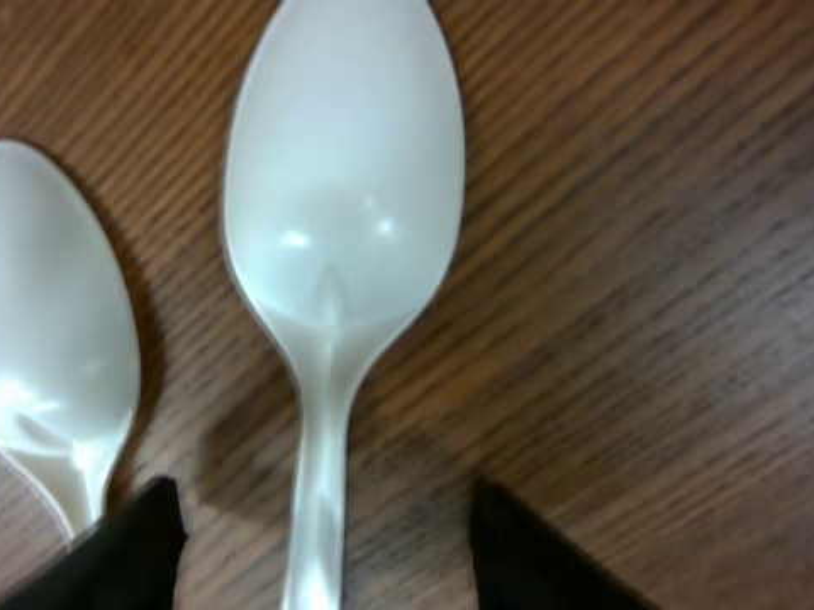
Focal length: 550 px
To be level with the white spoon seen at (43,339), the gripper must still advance 1.4 centimeters.
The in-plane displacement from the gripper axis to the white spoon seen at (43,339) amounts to 5.0 centimeters to the left and 2.5 centimeters up.
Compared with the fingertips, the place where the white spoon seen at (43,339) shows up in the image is higher.
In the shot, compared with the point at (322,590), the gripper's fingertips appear higher.
